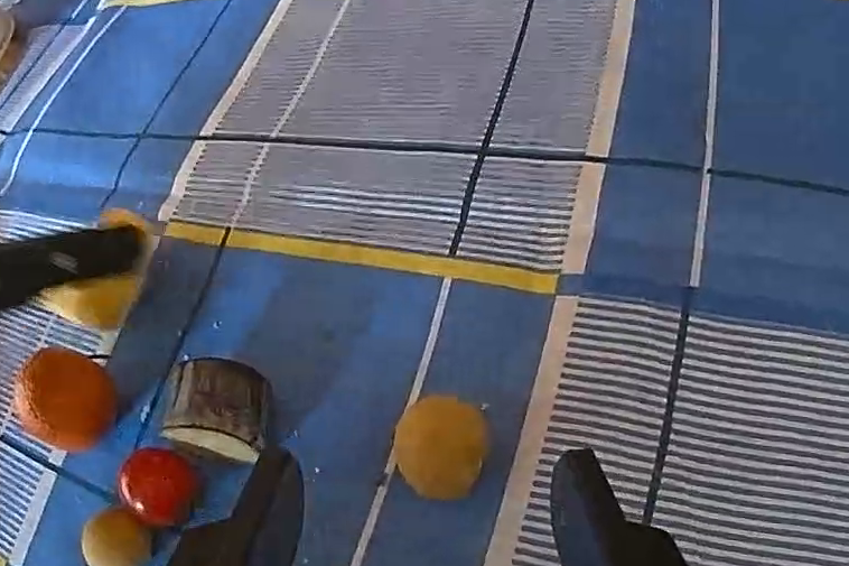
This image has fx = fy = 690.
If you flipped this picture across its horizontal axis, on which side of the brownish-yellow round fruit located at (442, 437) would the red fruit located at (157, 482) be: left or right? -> Left
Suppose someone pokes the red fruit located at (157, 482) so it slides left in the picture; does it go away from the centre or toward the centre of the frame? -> Away from the centre
